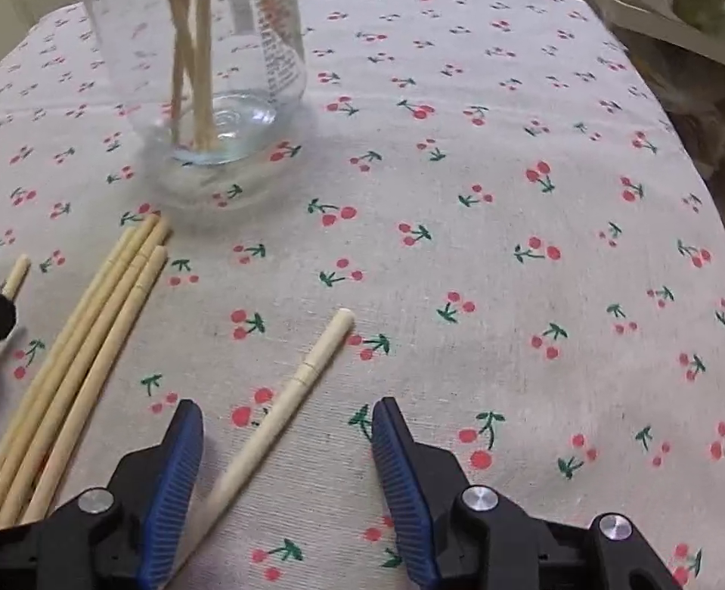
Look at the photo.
The actual distance between point (450, 163) and point (626, 20) is close to 666 mm.
Along the camera's viewing axis, point (126, 153) is 200 mm out.
As for point (450, 163) and point (20, 482), the farther away is point (450, 163).
